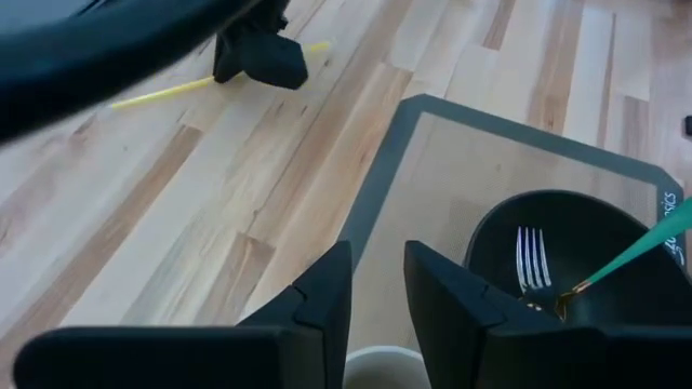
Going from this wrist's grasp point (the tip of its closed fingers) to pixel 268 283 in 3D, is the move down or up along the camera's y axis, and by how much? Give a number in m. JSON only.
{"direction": "down", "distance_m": 0.055}

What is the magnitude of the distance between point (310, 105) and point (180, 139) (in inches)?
5.70

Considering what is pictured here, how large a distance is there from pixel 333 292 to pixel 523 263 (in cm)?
26.4

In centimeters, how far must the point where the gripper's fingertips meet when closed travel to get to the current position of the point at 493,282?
21.0

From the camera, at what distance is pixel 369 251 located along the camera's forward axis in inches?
12.49

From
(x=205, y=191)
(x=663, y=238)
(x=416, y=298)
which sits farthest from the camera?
(x=205, y=191)

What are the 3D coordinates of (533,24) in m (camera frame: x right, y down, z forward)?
(0.251, -0.236, 0.470)

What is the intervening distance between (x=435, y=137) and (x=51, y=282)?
1.260 ft

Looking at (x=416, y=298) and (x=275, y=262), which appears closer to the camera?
(x=416, y=298)

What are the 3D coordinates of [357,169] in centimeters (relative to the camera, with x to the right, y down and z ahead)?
(0.9, -3.0, 35.8)

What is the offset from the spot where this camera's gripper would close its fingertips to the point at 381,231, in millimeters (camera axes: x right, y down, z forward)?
(20, 12, 217)

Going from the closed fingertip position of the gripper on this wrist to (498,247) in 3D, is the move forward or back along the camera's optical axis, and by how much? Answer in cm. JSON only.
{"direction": "forward", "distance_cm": 17.7}

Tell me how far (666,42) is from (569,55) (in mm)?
139

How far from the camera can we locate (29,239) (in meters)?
0.315

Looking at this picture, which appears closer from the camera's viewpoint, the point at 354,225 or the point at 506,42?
the point at 354,225

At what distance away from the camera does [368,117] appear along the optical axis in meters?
0.389

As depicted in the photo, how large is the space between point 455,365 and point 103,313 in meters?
0.318

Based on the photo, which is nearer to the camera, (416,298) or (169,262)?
(416,298)

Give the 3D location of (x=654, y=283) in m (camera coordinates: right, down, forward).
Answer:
(0.220, 0.061, 0.248)

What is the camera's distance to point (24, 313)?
0.937 ft

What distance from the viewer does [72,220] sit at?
324 mm

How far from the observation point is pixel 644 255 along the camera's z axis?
10.10 inches

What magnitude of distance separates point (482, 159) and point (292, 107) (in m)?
0.214

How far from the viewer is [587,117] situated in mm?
397

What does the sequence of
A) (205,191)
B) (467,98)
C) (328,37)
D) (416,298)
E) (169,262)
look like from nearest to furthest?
1. (416,298)
2. (169,262)
3. (205,191)
4. (467,98)
5. (328,37)

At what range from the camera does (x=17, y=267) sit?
303 mm

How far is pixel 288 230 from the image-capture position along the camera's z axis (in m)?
0.325
